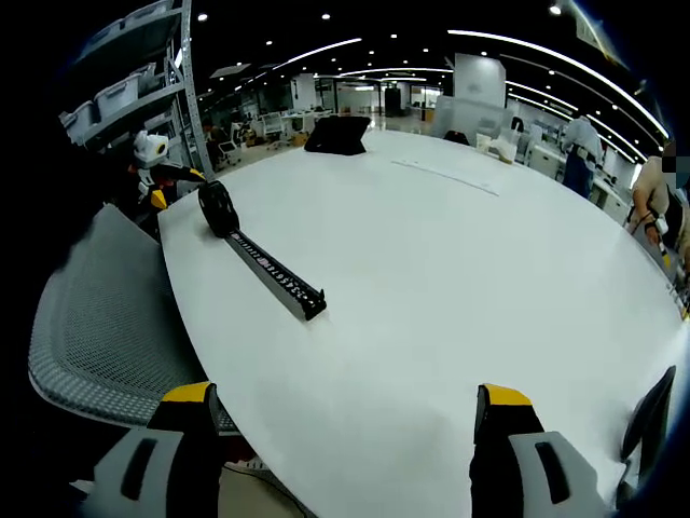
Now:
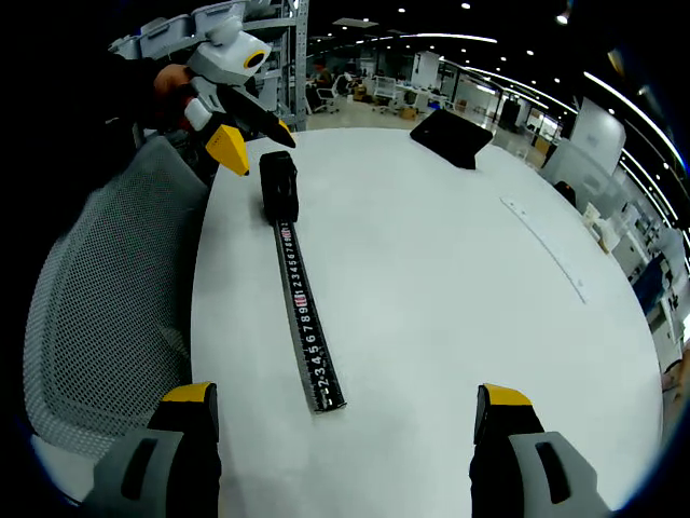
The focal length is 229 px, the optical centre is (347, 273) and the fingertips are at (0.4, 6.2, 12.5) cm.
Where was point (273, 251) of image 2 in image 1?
[232, 254]
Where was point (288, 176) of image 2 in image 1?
[224, 196]
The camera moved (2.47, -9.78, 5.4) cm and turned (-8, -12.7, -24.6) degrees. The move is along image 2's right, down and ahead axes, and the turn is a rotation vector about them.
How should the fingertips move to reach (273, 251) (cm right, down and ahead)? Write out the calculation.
Match in image 1: (232, 254)
Lens distortion: too large to triangulate
Estimated depth ≈ 25.9 cm
Right of the camera ≈ -8.7 cm
Down from the camera ≈ -2.5 cm
Offset = (right, down, depth) − fingertips = (-8.7, -2.5, 25.9) − (0.4, 6.2, 12.5) = (-9.1, -8.7, 13.4) cm
Is that point where the fingertips would close? no
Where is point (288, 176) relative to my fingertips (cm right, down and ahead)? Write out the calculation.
Match in image 1: (224, 196)
Lens distortion: too large to triangulate
Estimated depth ≈ 26.2 cm
Right of the camera ≈ -7.3 cm
Down from the camera ≈ -12.1 cm
Offset = (right, down, depth) − fingertips = (-7.3, -12.1, 26.2) − (0.4, 6.2, 12.5) = (-7.7, -18.3, 13.7) cm
Is that point where the fingertips would close? no
